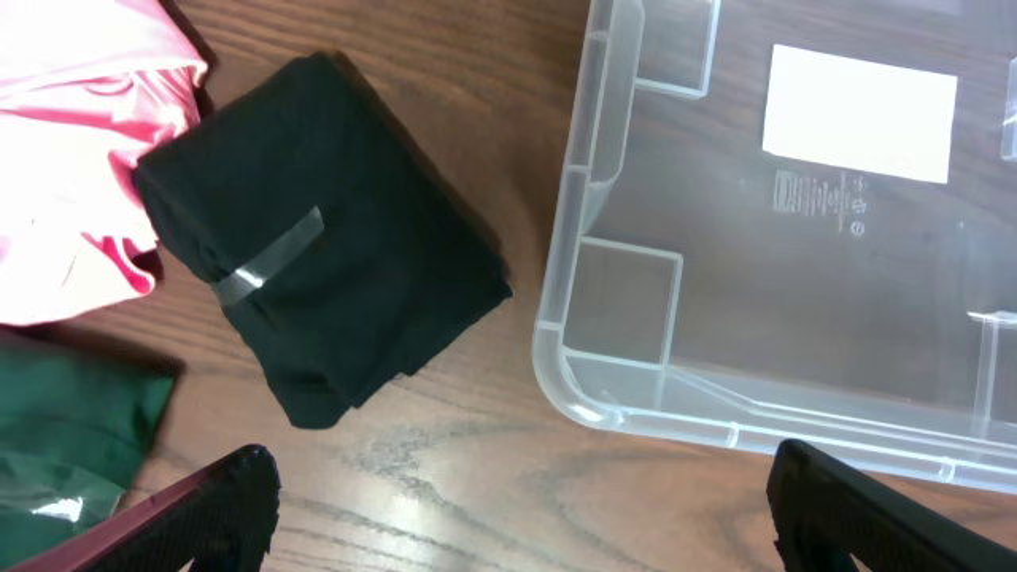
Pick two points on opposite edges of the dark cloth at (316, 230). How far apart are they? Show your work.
True size ≈ 16.8 cm
Edges: (228, 107), (416, 369)
Size in pixels = √((416 − 228)² + (369 − 107)²) = 322 px
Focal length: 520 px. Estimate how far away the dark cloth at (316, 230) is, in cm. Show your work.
Distance from the camera = focal length × true size ÷ size in pixels = 520 × 16.8 ÷ 322 = 27.1 cm
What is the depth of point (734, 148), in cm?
32.6
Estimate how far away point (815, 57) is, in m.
0.333
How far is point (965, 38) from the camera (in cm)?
33.9
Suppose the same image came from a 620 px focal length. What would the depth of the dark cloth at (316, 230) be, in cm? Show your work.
Distance from the camera = focal length × true size ÷ size in pixels = 620 × 16.8 ÷ 322 = 32.3 cm
